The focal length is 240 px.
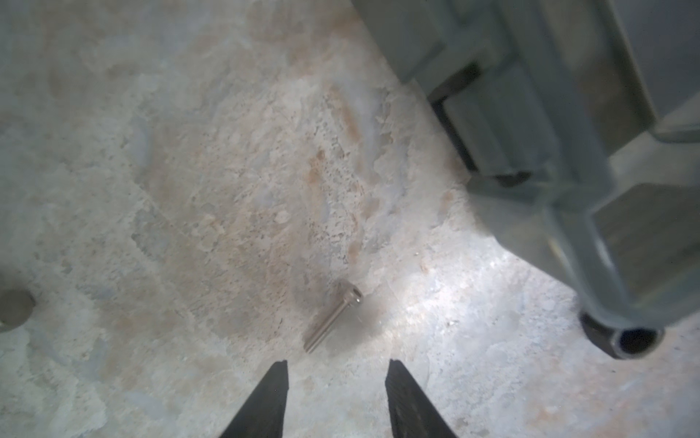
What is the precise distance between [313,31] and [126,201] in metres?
0.09

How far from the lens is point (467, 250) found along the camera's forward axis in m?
0.10

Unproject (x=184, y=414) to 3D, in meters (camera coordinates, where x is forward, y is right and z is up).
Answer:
(0.117, -0.074, -0.082)

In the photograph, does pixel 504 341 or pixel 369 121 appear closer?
pixel 369 121

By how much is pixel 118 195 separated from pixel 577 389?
21.7 centimetres

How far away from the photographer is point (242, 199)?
0.09 meters

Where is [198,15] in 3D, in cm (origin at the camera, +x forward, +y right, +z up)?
(7.9, -4.5, 6.5)

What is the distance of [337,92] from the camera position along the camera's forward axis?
0.279ft

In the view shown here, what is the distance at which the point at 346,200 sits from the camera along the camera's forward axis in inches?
3.70

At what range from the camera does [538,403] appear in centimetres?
12.0

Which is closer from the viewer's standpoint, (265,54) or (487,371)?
(265,54)

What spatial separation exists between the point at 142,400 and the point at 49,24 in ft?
0.46

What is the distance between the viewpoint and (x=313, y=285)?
0.336 feet

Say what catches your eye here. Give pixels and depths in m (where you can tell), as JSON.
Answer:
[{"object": "organizer box", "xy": [531, 113]}, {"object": "marble table", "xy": [190, 190], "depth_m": 0.092}]

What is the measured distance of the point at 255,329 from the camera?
0.351ft

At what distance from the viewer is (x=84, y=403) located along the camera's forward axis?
11.5 centimetres

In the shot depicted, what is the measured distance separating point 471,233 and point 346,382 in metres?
0.08

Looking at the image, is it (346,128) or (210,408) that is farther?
(210,408)
